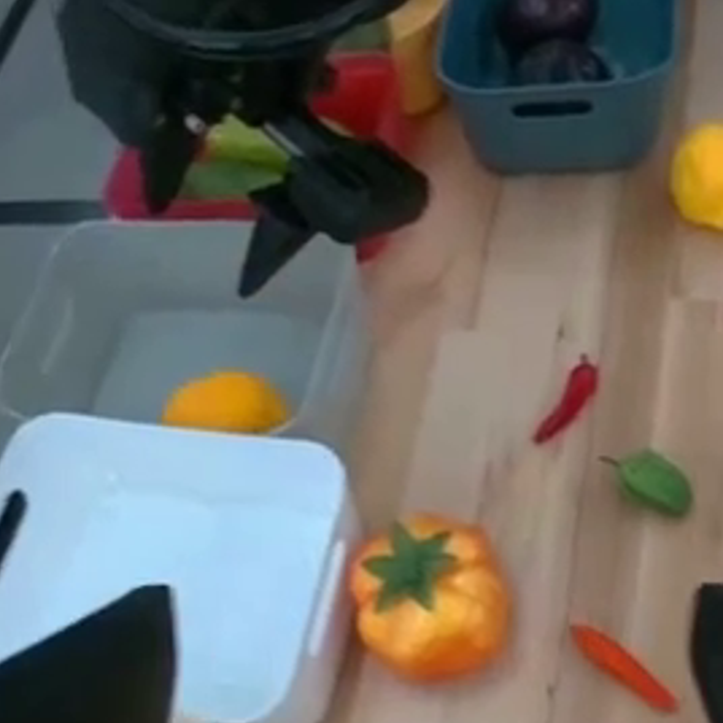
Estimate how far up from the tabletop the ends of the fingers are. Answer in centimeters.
33.3
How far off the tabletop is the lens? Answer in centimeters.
43.8
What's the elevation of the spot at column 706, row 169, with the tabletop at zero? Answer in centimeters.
3.9
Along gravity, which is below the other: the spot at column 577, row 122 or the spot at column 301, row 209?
spot at column 577, row 122
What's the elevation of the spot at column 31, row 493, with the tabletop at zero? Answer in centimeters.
5.6
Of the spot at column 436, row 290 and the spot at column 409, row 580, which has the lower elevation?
spot at column 436, row 290
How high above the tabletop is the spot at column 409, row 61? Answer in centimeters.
5.0
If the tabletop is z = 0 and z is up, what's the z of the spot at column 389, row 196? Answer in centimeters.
19.2
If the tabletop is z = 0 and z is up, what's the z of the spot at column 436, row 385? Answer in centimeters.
0.0
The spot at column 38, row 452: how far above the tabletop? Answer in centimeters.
6.9
